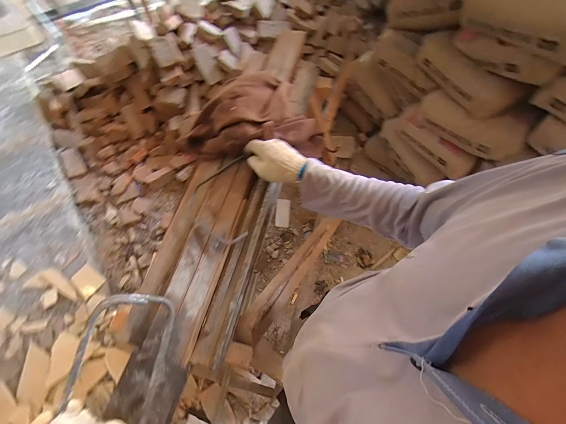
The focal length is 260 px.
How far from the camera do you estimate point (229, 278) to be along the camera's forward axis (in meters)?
0.515

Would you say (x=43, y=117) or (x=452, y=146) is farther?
(x=43, y=117)

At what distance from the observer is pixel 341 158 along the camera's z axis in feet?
5.237

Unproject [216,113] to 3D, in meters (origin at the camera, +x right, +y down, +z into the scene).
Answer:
(-0.147, -0.220, 0.586)

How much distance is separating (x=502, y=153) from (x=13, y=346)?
2041 mm

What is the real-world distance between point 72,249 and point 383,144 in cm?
163.8

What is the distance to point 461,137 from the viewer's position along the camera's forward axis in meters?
0.958

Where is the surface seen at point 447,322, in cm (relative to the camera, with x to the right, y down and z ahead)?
(11.9, 7.9, 19.0)

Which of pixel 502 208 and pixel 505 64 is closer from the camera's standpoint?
pixel 502 208

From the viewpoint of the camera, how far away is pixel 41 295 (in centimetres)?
119.2

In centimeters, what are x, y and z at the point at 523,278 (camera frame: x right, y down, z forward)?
(14.1, 3.9, 15.4)

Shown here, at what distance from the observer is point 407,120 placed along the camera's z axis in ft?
3.715

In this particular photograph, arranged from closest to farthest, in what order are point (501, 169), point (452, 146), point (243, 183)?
1. point (501, 169)
2. point (243, 183)
3. point (452, 146)

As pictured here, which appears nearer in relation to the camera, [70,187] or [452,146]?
[452,146]

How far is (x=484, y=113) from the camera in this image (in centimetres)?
88.2

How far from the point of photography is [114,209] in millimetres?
1417

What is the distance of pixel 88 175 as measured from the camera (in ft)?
4.787

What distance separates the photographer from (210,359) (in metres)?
0.474

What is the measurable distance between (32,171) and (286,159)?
1668mm

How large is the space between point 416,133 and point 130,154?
1.514 m

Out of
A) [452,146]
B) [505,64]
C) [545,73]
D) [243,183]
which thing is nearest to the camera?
[243,183]

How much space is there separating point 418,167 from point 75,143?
6.094 feet

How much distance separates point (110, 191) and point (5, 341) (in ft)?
2.536
